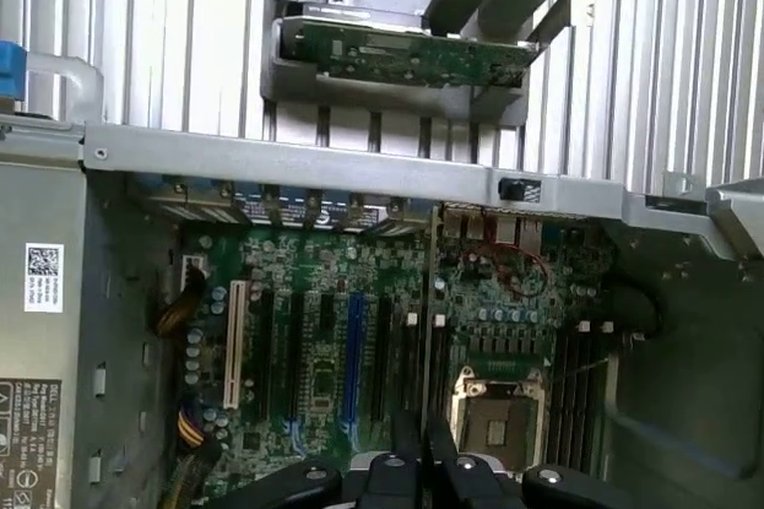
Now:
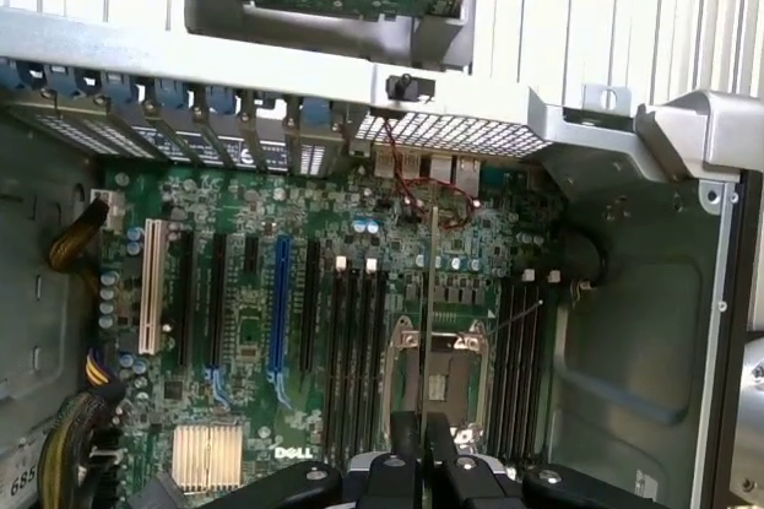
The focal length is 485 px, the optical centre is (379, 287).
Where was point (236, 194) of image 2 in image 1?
[311, 253]
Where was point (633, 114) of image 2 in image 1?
[706, 199]
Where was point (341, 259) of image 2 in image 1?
[413, 316]
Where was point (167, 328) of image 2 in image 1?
[250, 383]
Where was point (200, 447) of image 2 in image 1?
hidden
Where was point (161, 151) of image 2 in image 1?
[248, 218]
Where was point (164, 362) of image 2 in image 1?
[244, 414]
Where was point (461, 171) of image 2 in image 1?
[525, 232]
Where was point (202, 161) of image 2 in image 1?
[282, 223]
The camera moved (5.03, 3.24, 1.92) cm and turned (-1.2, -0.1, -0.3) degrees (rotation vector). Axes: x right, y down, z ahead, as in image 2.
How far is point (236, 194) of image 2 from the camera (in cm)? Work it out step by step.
In image 1: (311, 253)
Lens distortion: small
Corrected for the turn = (311, 253) rotated by (1.2, 0.1, 0.3) degrees = (312, 242)
Shift in x = 312 - 236 = 76 px
Pixels from centre = 312 - 379 = -67 px
Depth = (focal length · move right - pixels from centre · move ahead) / shift = (485 · 5.03 - (-67) · 1.92) / 76 = (2439.55 - (-128.64)) / 76 = 2568.19 / 76 = 33.8 cm
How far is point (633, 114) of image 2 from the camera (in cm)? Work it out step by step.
In image 1: (706, 199)
Lens distortion: small
Corrected for the turn = (706, 199) rotated by (1.2, 0.1, 0.3) degrees = (709, 190)
Shift in x = 709 - 633 = 76 px
Pixels from centre = 709 - 379 = 330 px
Depth = (focal length · move right - pixels from centre · move ahead) / shift = (485 · 5.03 - 330 · 1.92) / 76 = (2439.55 - 633.6) / 76 = 1805.95 / 76 = 23.8 cm
